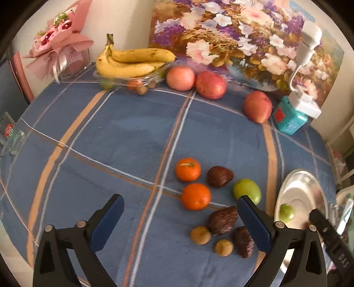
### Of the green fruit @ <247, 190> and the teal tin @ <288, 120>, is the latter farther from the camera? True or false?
true

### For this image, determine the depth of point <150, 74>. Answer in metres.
0.255 m

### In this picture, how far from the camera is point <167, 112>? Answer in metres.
0.270 m

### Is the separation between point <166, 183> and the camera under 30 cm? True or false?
true

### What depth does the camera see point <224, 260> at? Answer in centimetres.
14.9 cm

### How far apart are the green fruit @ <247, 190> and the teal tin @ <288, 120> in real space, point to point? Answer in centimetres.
24.9 cm

